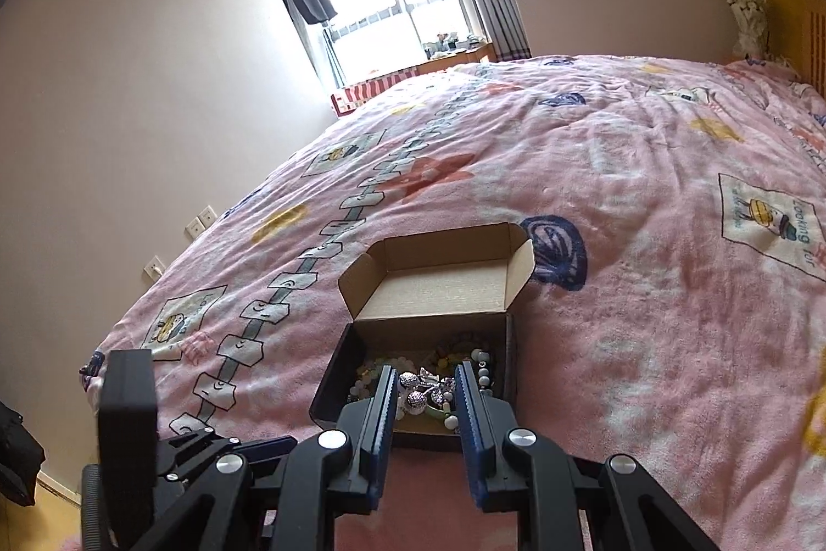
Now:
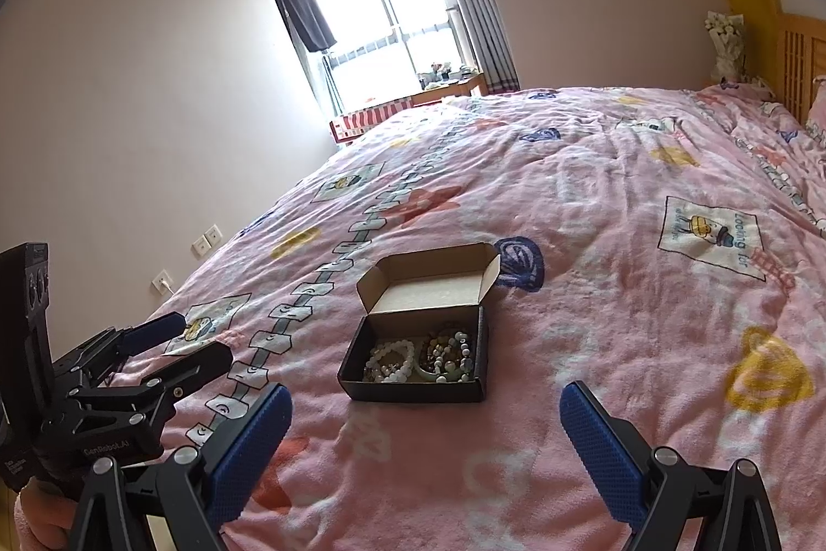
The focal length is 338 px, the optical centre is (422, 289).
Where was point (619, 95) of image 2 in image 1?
[642, 64]
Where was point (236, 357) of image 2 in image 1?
[202, 367]
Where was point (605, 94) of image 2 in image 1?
[627, 62]
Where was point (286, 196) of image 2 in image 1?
[276, 171]
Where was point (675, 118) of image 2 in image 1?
[707, 89]
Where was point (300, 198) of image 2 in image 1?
[290, 173]
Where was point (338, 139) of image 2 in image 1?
[339, 112]
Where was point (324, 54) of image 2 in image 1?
[324, 26]
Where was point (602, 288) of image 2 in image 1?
[661, 287]
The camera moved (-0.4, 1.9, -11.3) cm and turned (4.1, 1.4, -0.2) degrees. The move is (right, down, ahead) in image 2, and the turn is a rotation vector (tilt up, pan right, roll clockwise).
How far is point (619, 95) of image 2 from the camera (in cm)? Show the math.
Same point in image 1: (642, 64)
Lens distortion: too large to triangulate
Estimated depth ≈ 98.2 cm
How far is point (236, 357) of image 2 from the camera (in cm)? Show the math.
Same point in image 1: (202, 367)
Lens distortion: too large to triangulate
Estimated depth ≈ 45.6 cm
